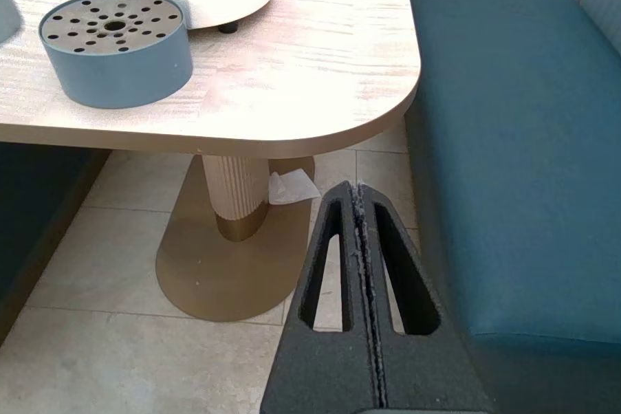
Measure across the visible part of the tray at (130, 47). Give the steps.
Actual size ≈ 11.1 cm
Endpoints: (50, 60), (187, 38)
Apparent size = sqrt((187 - 50)^2 + (60 - 38)^2) = 139 px
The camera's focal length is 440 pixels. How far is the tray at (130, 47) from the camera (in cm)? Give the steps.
Depth = focal length * actual size / apparent size = 440 * 11.1 / 139 = 35.1 cm
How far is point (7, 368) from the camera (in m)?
0.955
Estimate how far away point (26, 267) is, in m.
1.017
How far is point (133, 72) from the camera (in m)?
0.355
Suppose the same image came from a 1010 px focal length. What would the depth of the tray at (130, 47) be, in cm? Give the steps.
Depth = focal length * actual size / apparent size = 1010 * 11.1 / 139 = 80.7 cm
